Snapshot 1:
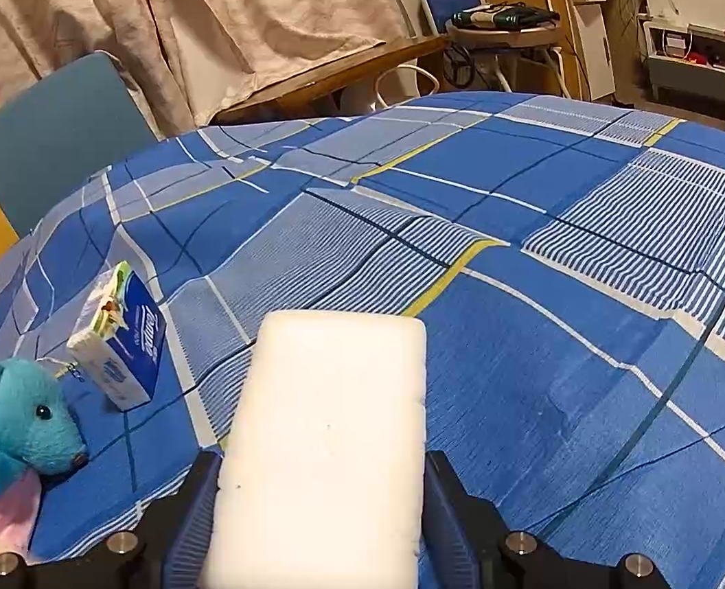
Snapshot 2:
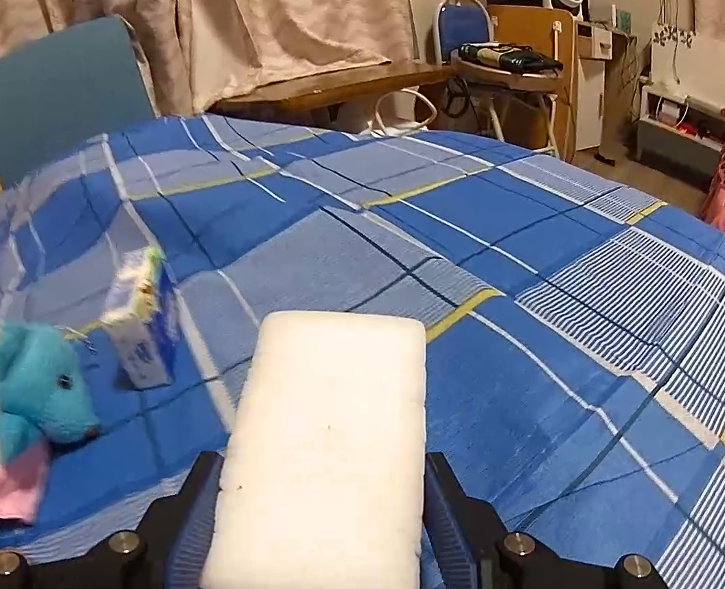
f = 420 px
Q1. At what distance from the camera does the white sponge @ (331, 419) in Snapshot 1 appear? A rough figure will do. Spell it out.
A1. twelve centimetres

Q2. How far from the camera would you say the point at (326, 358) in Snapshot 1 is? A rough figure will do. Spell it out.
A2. thirteen centimetres

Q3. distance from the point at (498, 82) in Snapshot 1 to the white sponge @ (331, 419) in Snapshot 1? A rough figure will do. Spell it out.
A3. one hundred sixty-six centimetres

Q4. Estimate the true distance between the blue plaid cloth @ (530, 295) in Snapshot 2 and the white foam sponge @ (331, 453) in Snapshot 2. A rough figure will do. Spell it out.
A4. eighteen centimetres

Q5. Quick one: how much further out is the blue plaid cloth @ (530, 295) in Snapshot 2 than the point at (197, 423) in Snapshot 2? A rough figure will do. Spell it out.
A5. five centimetres

